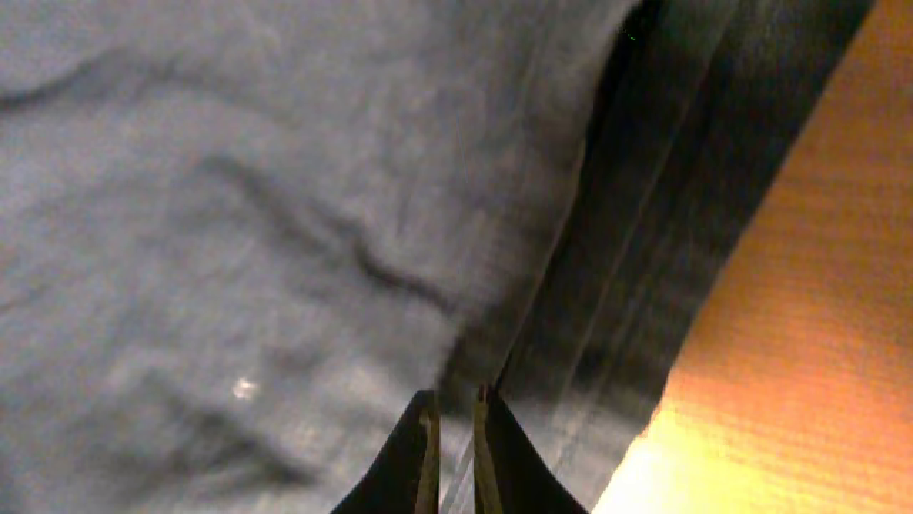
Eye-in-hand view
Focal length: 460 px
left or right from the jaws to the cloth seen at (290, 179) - left
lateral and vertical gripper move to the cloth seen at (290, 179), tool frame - left: 3.9 cm; up: 4.1 cm
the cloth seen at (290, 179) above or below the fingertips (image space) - above
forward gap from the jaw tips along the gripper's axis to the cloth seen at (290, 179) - 3.7 cm
